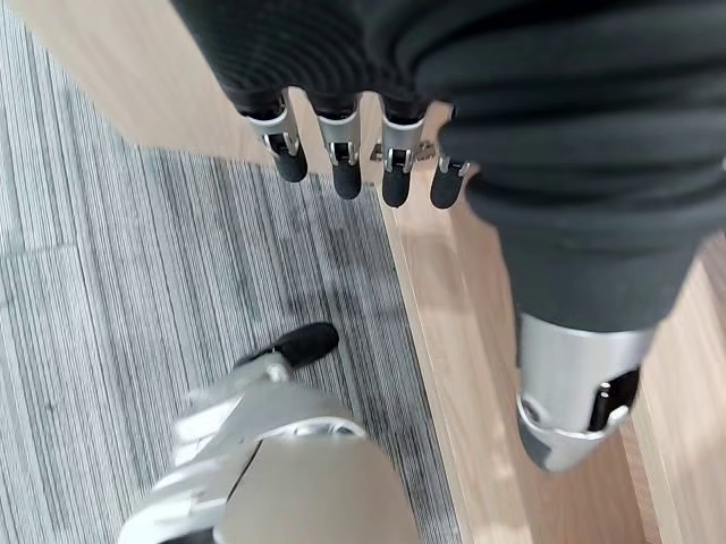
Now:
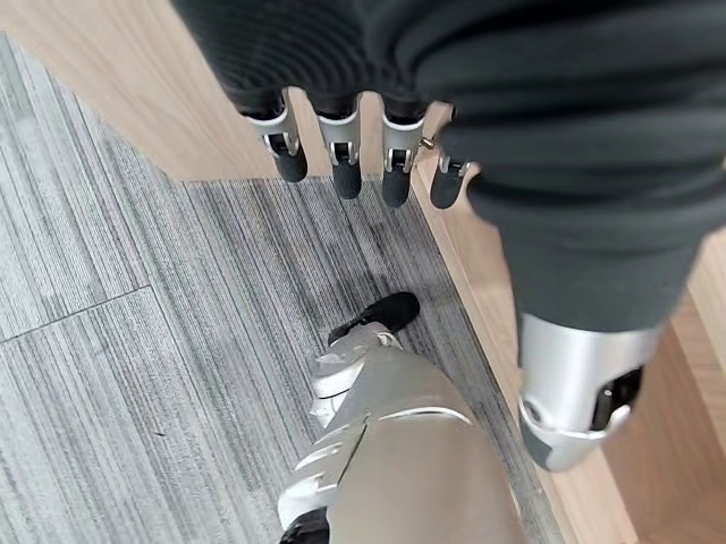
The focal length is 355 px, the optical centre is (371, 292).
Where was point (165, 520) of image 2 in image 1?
[35, 505]
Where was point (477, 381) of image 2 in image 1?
[409, 405]
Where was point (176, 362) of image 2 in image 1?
[86, 331]
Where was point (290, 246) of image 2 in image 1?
[241, 233]
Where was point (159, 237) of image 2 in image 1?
[98, 196]
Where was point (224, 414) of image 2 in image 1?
[127, 397]
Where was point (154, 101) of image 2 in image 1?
[107, 44]
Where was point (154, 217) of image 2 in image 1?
[99, 175]
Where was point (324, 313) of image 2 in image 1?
[264, 308]
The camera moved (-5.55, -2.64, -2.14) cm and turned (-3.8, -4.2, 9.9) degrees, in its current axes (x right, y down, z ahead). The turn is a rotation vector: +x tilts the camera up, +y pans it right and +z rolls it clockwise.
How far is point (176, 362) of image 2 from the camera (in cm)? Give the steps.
Same point in image 1: (86, 331)
Lens distortion: small
With the camera's turn undone = (86, 331) rotated by (3.8, 4.2, -9.9) degrees = (137, 349)
Parallax in x = 137 − 176 = -39 px
Pixels from centre = 137 − 371 = -234 px
Depth = (focal length × move right − pixels from centre × move ahead) ÷ parallax = (355 × (-5.55) − (-234) × (-2.14)) ÷ (-39) = (-1970.25 − 500.76) ÷ (-39) = -2471.01 ÷ (-39) = 63.4 cm
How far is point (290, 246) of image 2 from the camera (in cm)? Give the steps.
Same point in image 1: (241, 233)
Lens distortion: small
With the camera's turn undone = (241, 233) rotated by (3.8, 4.2, -9.9) degrees = (258, 231)
Parallax in x = 258 − 290 = -32 px
Pixels from centre = 258 − 371 = -113 px
Depth = (focal length × move right − pixels from centre × move ahead) ÷ parallax = (355 × (-5.55) − (-113) × (-2.14)) ÷ (-32) = (-1970.25 − 241.82) ÷ (-32) = -2212.07 ÷ (-32) = 69.1 cm
